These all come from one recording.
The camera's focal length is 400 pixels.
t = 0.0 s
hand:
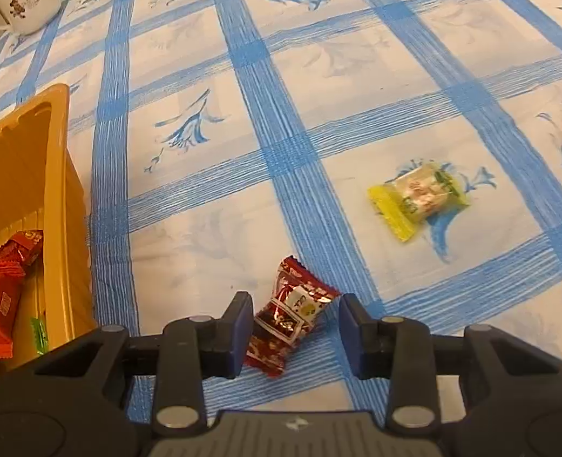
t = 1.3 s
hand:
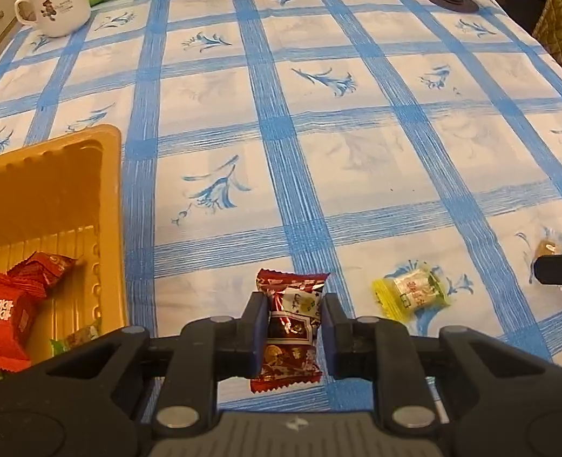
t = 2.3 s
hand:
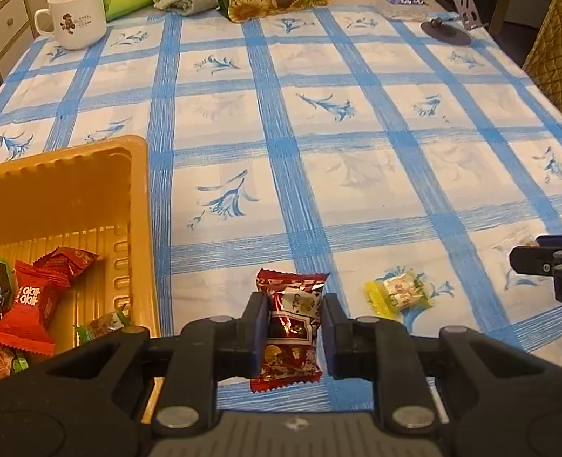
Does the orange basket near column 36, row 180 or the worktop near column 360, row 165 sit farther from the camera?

worktop

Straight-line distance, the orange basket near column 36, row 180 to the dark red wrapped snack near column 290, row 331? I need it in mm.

230

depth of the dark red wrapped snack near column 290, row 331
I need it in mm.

138

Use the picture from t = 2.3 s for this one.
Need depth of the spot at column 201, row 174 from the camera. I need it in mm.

341

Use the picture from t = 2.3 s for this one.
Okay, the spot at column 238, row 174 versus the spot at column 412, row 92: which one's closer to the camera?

spot at column 238, row 174

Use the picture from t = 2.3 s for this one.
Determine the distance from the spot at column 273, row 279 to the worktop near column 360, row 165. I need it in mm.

229

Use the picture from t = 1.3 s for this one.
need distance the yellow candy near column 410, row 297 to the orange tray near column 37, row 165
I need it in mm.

248

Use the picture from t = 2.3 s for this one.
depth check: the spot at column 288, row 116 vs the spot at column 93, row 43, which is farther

spot at column 93, row 43

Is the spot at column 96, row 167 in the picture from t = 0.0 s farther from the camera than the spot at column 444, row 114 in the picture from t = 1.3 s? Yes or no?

no

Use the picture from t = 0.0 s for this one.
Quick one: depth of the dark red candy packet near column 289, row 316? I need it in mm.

165

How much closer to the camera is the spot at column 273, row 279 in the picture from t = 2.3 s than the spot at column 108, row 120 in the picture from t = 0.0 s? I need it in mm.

128

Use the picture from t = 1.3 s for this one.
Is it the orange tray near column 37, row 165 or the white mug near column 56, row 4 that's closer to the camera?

orange tray

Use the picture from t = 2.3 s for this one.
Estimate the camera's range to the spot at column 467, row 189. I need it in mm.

340

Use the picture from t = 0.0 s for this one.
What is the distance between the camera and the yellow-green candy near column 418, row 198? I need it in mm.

184

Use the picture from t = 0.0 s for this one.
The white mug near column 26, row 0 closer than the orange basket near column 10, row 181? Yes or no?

no

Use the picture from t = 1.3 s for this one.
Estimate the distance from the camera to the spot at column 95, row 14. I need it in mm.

485

